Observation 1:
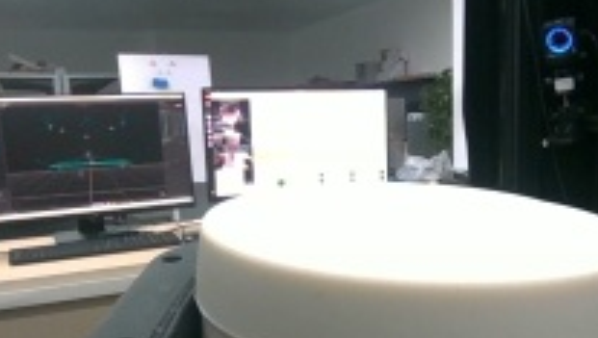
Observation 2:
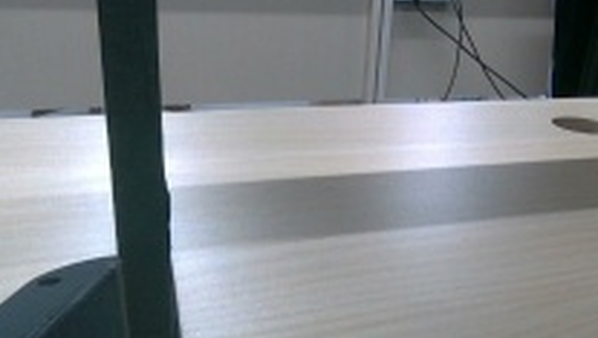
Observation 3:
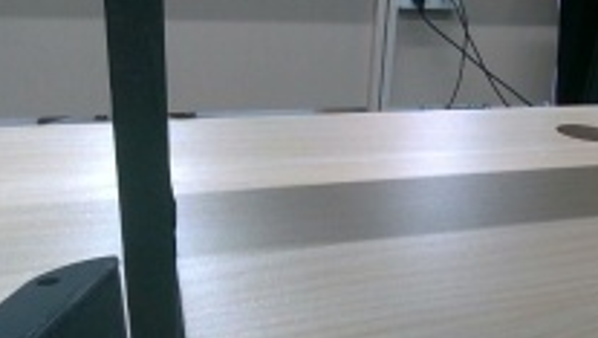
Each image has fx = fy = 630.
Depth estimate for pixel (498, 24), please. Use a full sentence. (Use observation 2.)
The photo places pixel (498, 24) at a depth of 1.67 m.
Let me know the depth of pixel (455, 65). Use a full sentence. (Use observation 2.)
Measured from the camera, pixel (455, 65) is 1.67 m away.
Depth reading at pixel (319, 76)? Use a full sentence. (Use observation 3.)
From where the picture was taken, pixel (319, 76) is about 1.59 m away.
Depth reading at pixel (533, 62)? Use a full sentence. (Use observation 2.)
The distance between the lens and pixel (533, 62) is 1.73 m.
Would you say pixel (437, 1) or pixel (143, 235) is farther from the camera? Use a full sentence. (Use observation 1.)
Comparing pixel (437, 1) with pixel (143, 235), the object at greater depth is pixel (437, 1).
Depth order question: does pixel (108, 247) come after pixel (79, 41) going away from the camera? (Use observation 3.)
no
